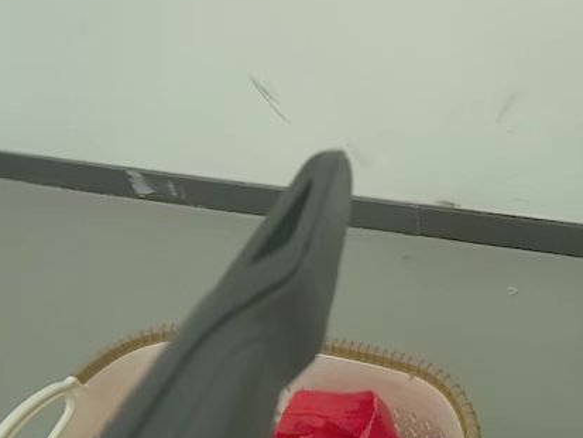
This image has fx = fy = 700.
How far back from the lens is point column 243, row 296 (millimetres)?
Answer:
85 millimetres
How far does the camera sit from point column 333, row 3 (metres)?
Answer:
0.628 metres
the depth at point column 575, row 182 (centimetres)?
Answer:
64.8 centimetres
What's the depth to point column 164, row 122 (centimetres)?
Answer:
82.8 centimetres
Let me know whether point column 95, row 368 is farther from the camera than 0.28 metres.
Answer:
Yes
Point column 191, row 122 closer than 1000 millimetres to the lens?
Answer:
Yes
